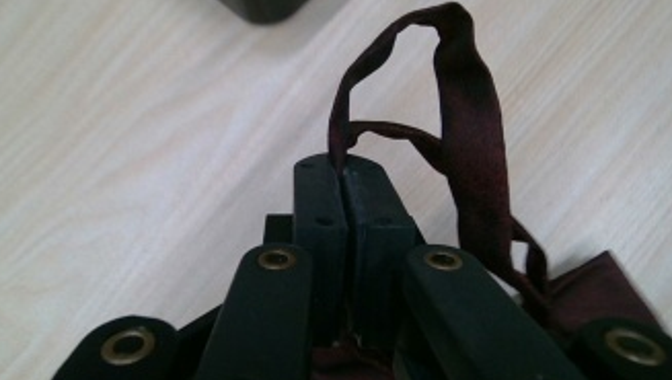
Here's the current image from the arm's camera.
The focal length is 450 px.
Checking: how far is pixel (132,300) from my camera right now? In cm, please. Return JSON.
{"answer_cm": 17.4}
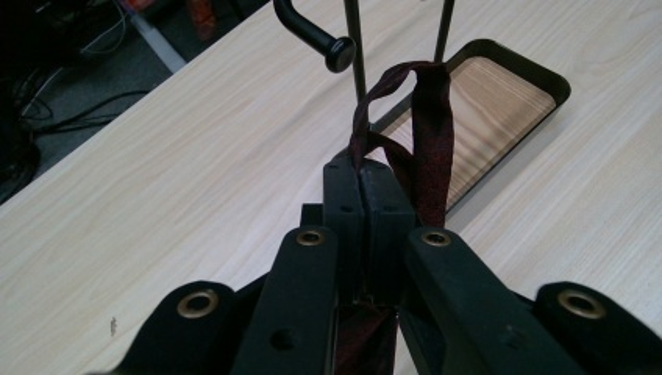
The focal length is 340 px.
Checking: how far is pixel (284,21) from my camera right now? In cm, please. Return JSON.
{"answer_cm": 13.1}
